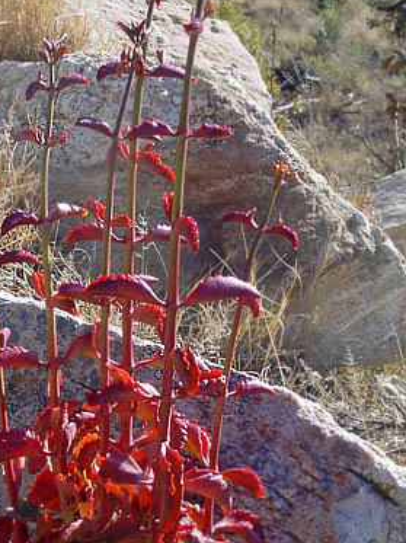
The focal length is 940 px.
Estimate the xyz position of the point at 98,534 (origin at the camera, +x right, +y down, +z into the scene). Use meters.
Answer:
(-0.17, 0.42, 1.48)

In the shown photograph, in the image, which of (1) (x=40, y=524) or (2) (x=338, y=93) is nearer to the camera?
(1) (x=40, y=524)

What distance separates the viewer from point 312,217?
3.58 m

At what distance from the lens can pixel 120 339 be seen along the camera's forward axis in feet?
6.45

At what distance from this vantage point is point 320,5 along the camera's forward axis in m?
14.6

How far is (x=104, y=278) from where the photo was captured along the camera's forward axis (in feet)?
4.31

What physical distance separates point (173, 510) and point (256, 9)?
48.8 ft

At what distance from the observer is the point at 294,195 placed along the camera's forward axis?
359cm

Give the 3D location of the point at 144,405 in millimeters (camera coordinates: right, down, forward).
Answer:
(-95, 218, 1516)

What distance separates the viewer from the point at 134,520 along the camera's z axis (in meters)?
1.52

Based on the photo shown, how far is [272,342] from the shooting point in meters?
2.99

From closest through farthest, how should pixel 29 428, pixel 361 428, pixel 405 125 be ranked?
pixel 29 428 → pixel 361 428 → pixel 405 125

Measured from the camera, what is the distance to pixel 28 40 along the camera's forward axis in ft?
14.6

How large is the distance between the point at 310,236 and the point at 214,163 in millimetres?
456

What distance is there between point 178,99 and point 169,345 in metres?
2.39

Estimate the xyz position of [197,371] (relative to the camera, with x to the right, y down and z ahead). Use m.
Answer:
(-0.01, 0.16, 1.45)

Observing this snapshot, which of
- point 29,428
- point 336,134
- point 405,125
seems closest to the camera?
point 29,428

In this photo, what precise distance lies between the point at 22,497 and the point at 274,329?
5.13 feet

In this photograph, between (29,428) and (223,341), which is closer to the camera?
(29,428)

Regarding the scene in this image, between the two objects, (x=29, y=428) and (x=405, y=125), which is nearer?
(x=29, y=428)

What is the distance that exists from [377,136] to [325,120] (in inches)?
27.0

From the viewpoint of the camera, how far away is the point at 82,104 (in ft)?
12.3

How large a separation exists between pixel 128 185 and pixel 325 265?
6.93 ft
